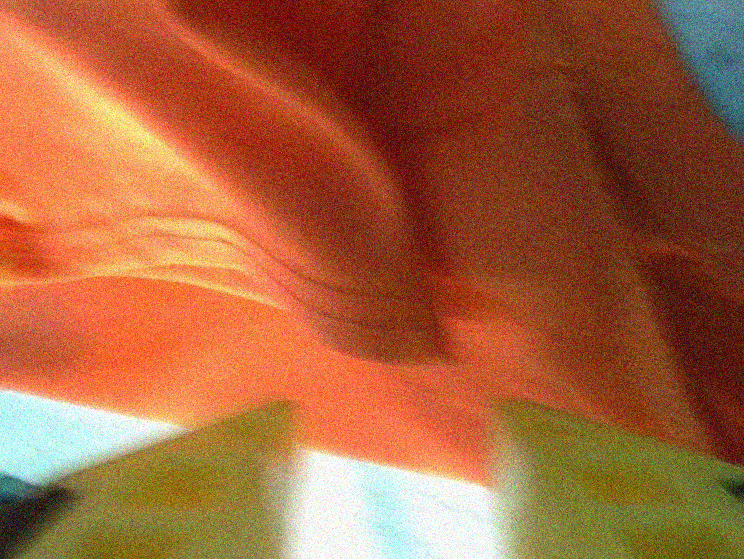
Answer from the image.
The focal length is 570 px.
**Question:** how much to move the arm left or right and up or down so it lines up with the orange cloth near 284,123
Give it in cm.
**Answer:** left: 1.9; up: 4.4

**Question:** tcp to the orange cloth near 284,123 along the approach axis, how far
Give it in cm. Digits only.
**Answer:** 2.5

